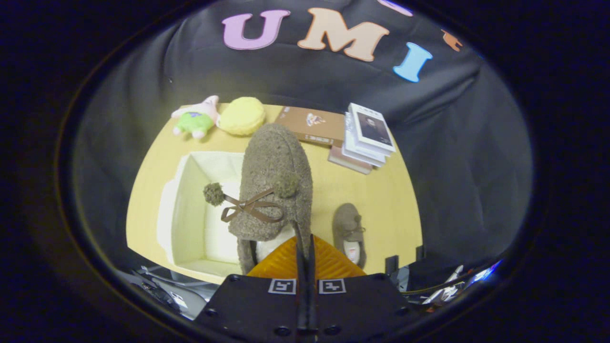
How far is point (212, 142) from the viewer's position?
0.475 meters

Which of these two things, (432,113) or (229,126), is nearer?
(229,126)

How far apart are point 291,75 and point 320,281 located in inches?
32.78

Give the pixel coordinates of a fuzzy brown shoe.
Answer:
[274, 176]

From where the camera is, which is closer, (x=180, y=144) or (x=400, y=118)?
(x=180, y=144)

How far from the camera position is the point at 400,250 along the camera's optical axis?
434mm

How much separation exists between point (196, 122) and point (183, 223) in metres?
0.393

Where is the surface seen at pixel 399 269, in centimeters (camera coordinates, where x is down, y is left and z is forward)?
(36.7, -31.4, 38.5)

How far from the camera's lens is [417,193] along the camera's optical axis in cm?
95.7

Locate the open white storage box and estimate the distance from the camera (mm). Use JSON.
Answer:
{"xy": [190, 209], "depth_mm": 285}

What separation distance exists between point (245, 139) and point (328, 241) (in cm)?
47.5

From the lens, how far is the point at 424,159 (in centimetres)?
90.1

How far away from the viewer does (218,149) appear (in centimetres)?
47.0

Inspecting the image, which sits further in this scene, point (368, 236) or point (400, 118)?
point (400, 118)

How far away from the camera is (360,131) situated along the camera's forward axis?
1.705ft

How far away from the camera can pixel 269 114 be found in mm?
602

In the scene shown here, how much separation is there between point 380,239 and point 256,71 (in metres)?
0.967

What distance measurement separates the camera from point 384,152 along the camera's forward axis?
0.529 metres

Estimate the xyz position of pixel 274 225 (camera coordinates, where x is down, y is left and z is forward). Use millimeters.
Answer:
(44, 28, 120)
